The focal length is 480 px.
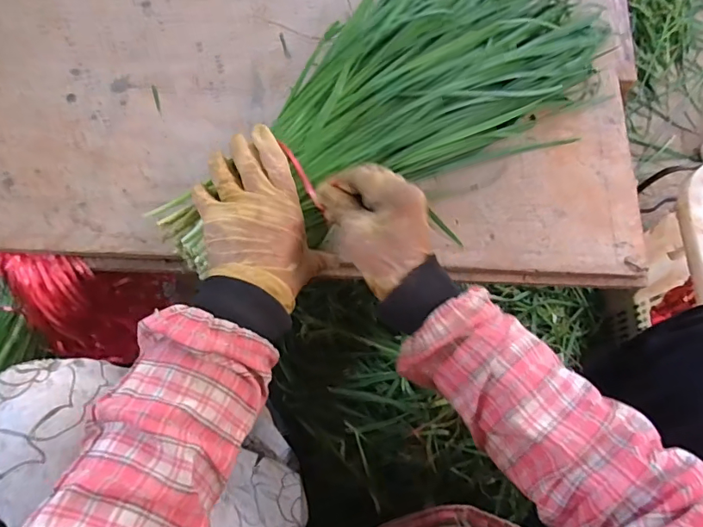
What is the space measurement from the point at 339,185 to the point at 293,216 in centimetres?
4.8

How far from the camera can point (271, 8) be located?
586 millimetres

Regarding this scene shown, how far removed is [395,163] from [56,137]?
38.2 centimetres

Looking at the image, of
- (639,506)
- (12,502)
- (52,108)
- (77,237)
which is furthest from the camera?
(52,108)

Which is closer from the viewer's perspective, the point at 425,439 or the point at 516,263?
the point at 516,263

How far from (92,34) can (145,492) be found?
1.815 feet

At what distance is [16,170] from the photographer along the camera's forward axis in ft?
1.718

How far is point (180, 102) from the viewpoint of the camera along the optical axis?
542 mm

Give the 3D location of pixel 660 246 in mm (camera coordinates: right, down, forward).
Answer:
(392, -22, 593)

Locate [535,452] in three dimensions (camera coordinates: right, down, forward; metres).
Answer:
(0.122, 0.124, 0.315)

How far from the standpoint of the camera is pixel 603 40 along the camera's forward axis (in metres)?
0.533

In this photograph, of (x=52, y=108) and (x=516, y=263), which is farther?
(x=52, y=108)

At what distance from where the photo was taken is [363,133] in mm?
421

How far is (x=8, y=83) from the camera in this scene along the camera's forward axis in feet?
1.848

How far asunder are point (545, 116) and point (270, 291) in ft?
1.195

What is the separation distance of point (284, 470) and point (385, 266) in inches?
12.24

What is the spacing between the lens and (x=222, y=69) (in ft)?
1.824

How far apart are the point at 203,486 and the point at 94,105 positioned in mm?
444

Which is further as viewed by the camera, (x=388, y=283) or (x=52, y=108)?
(x=52, y=108)

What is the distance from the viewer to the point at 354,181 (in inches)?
14.17

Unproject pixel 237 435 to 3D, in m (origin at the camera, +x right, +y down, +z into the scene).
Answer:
(-0.076, 0.115, 0.327)

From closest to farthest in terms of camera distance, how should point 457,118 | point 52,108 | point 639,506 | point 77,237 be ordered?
point 639,506 < point 457,118 < point 77,237 < point 52,108

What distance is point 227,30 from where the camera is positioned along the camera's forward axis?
57.6cm
